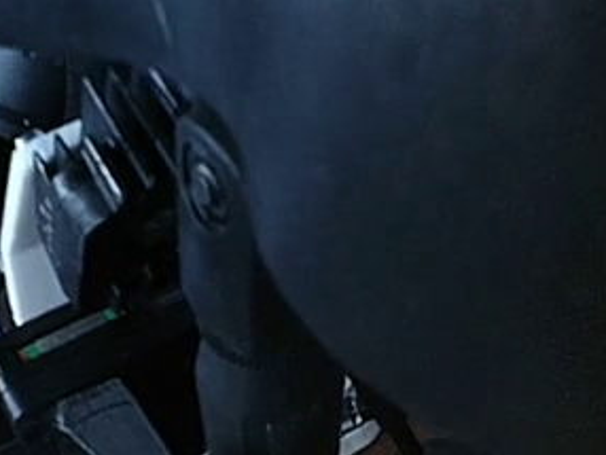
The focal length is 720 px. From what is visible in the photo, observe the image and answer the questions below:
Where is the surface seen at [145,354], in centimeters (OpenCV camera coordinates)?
(-3.8, 3.2, 17.3)

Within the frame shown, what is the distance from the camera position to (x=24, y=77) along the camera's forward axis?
0.205m

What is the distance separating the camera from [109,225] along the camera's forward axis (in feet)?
0.387

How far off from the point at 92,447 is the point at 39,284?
4.2 centimetres

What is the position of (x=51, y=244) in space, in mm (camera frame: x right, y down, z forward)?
(-47, 4, 130)

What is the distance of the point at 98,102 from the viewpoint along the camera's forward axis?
0.117m

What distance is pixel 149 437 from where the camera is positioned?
160 mm

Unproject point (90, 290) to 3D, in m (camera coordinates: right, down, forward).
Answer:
(-0.042, 0.013, 0.139)

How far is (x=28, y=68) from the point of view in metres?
0.204

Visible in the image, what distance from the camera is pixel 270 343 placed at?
104mm

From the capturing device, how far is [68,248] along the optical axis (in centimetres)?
12.5

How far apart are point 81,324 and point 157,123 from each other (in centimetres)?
7.9

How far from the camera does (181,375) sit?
0.182 m

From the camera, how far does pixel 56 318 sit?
0.175 metres
